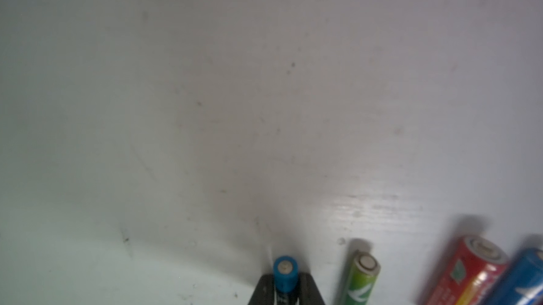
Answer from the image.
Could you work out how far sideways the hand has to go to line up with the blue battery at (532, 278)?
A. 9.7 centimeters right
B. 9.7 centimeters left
A. 9.7 centimeters right

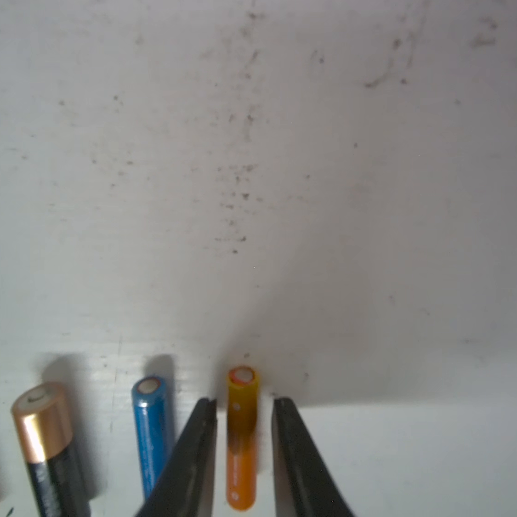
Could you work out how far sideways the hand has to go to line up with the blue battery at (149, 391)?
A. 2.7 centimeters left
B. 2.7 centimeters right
A. 2.7 centimeters left

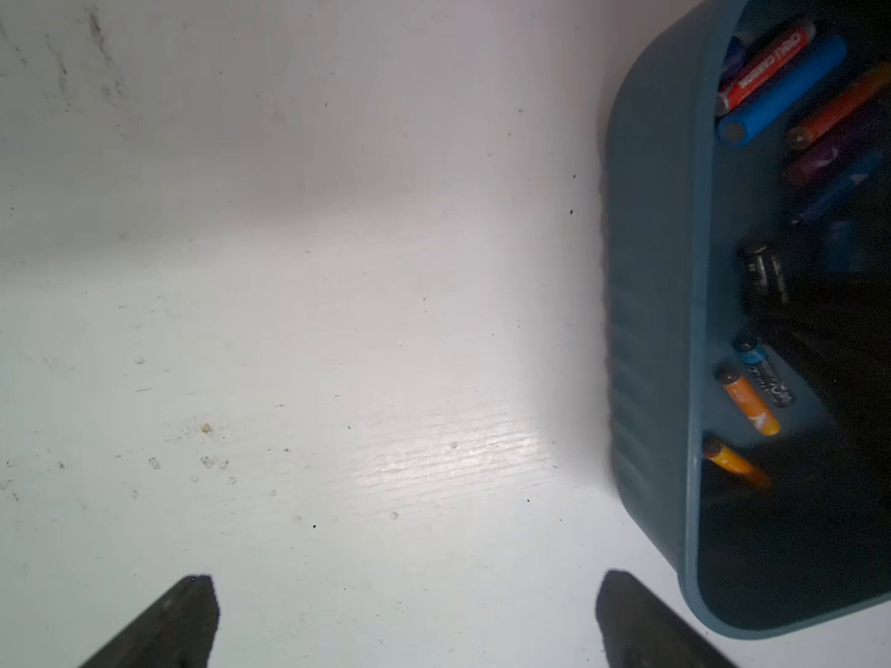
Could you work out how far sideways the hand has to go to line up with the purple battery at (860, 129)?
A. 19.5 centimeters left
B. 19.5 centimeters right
B. 19.5 centimeters right

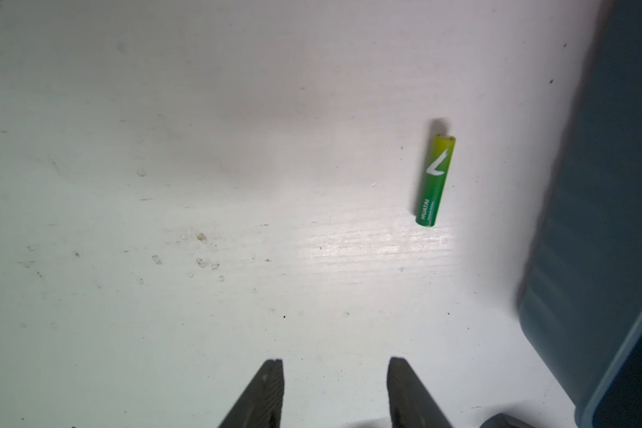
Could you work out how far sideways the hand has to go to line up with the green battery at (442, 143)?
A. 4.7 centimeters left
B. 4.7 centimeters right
B. 4.7 centimeters right

